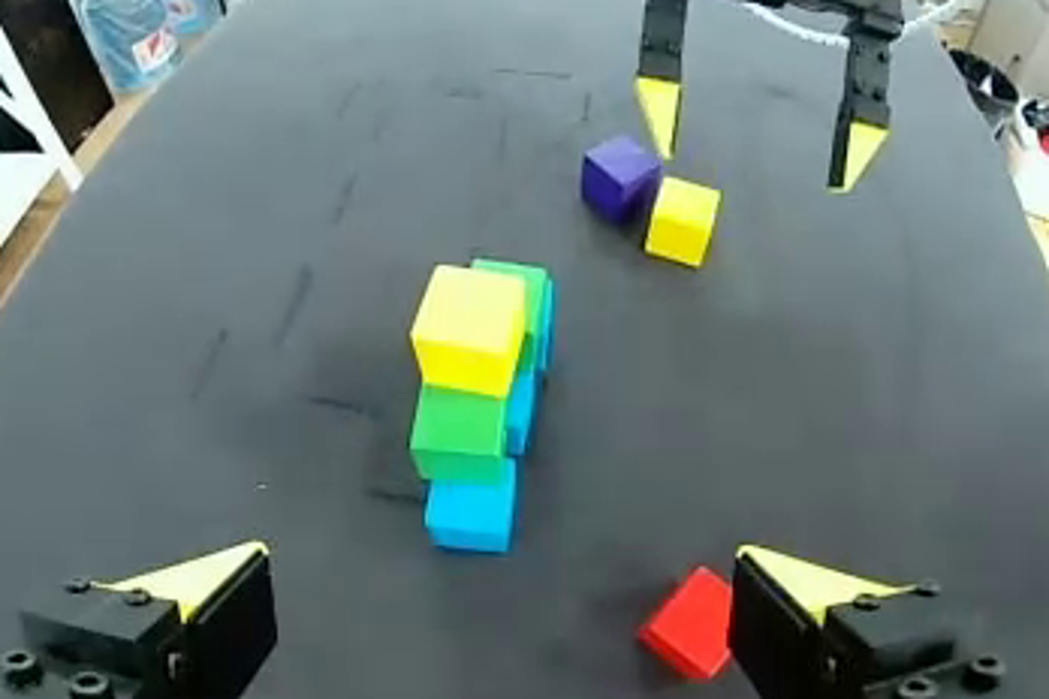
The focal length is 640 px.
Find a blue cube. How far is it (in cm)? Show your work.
Location: (465, 519)
Edges: (426, 506), (513, 506)
Apparent size = 513 - 426 = 87 px
Physical size ≈ 3.2 cm
Distance from the camera = focal length × physical size / apparent size = 640 × 3.2 / 87 = 23.5 cm
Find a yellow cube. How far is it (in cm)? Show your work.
Location: (465, 332)
Edges: (459, 391), (477, 271)
Apparent size = √((477 - 459)² + (391 - 271)²) = 121 px
Physical size ≈ 4.0 cm
Distance from the camera = focal length × physical size / apparent size = 640 × 4.0 / 121 = 21.2 cm
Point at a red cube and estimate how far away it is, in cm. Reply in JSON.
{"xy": [688, 634], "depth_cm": 19.5}
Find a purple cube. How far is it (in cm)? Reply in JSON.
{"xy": [622, 173], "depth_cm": 31.8}
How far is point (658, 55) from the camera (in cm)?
27.3
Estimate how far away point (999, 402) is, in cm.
26.6
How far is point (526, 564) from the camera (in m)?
0.240
